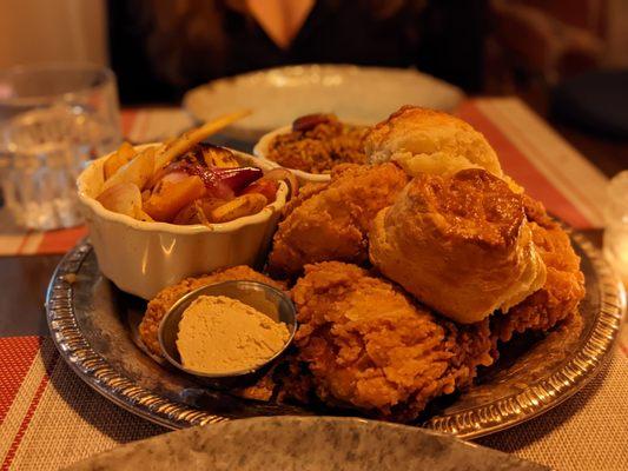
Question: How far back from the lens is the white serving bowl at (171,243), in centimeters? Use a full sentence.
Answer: The white serving bowl at (171,243) has a depth from the camera of 59.8 centimeters.

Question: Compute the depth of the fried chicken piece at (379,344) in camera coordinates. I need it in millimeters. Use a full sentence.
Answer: Looking through the camera, the fried chicken piece at (379,344) is about 523 millimeters away.

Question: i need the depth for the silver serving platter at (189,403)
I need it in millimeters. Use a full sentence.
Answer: The silver serving platter at (189,403) sits 531 millimeters from the camera.

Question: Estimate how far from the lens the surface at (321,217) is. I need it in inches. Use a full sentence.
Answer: The estimated depth of the surface at (321,217) from the camera is 22.4 inches.

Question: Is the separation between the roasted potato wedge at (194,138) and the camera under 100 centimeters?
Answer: yes

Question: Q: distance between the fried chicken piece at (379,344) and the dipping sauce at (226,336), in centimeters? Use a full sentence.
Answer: Measured in 3D, the distance from the fried chicken piece at (379,344) to the dipping sauce at (226,336) is 8.2 centimeters.

